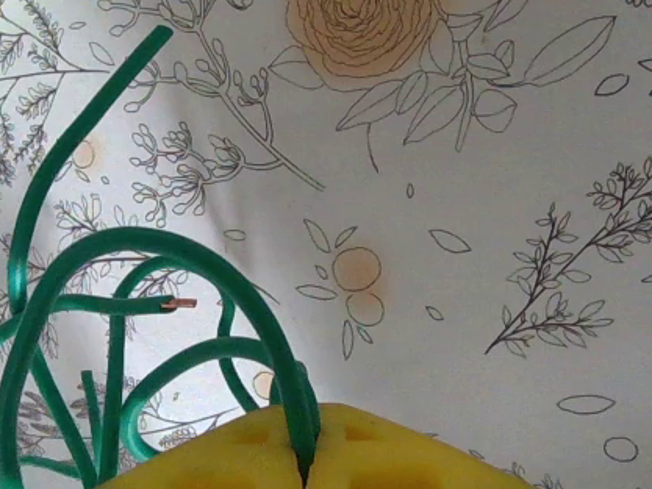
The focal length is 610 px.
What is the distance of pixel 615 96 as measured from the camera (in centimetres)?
12.6

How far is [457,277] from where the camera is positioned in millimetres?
144

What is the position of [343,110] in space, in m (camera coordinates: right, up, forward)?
(0.004, 0.033, 0.149)

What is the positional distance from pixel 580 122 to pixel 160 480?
0.350ft

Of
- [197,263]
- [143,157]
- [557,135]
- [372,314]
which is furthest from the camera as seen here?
[143,157]

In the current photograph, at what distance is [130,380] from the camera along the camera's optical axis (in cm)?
18.7

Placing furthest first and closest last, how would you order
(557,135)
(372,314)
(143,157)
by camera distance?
1. (143,157)
2. (372,314)
3. (557,135)

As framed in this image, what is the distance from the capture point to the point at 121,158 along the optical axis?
0.178 metres

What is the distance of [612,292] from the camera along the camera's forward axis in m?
0.131

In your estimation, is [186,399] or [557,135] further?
[186,399]

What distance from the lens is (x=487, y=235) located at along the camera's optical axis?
140 mm

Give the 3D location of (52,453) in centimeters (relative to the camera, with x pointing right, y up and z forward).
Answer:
(-9.2, -7.1, 20.5)

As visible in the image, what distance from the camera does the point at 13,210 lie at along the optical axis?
0.198 metres

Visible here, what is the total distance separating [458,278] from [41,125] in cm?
13.7

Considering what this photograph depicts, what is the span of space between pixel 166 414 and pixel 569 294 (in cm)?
11.8

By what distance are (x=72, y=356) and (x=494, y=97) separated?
0.493 ft

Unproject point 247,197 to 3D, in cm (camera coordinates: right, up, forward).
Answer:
(-2.1, 1.3, 16.3)

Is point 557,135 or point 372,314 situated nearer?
point 557,135

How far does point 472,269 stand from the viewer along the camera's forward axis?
14.2cm

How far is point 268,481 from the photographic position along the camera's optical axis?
2.77 inches

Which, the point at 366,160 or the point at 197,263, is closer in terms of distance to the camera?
the point at 197,263

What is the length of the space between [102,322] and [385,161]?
0.104 m

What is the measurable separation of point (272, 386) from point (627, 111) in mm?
107
